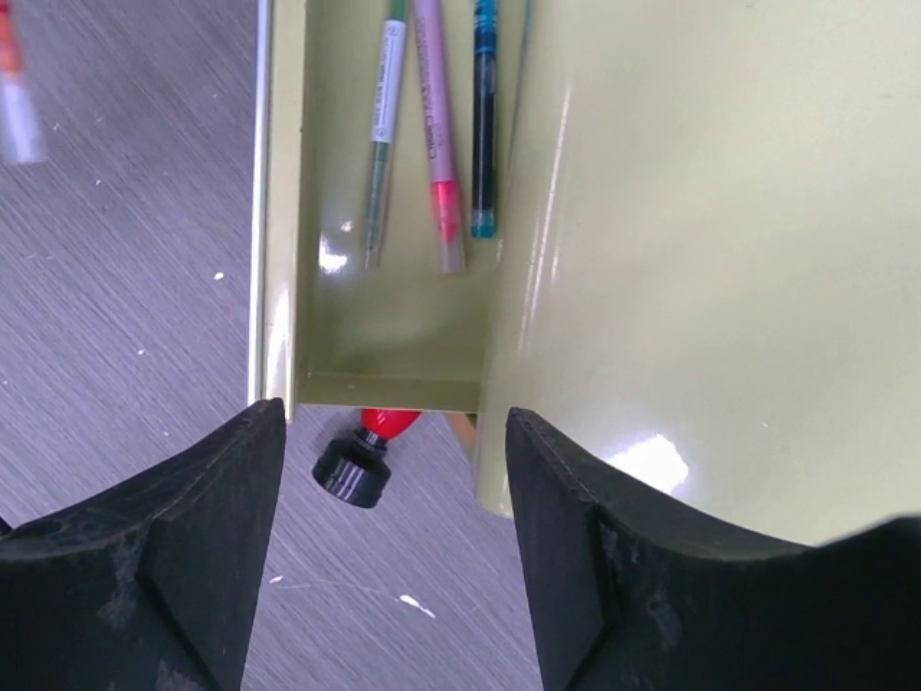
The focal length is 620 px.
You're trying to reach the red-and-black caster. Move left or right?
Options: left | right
left
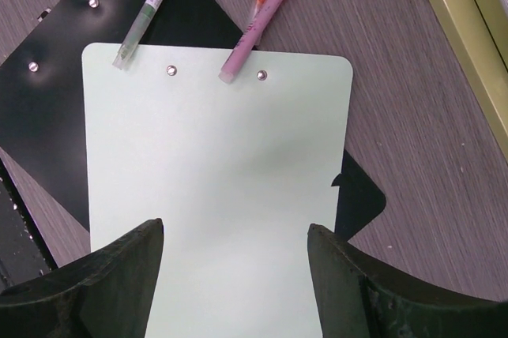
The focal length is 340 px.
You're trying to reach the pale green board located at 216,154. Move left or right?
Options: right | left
left
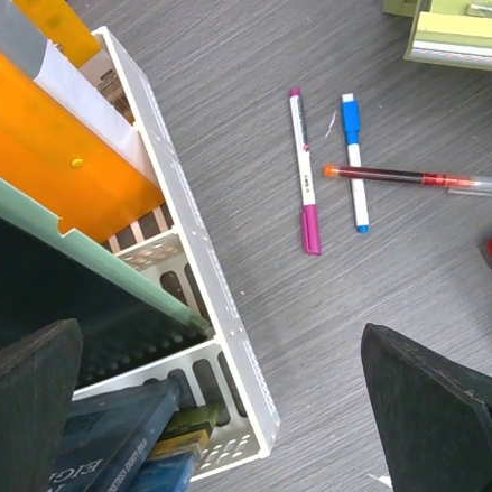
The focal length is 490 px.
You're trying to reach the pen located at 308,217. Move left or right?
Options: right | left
right
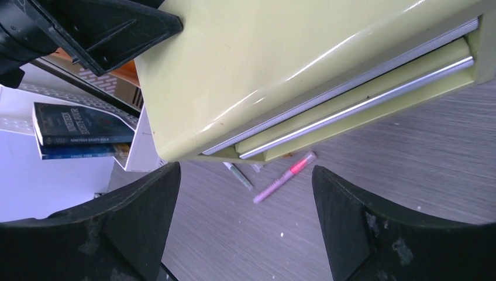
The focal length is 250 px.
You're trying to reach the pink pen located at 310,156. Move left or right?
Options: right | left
right
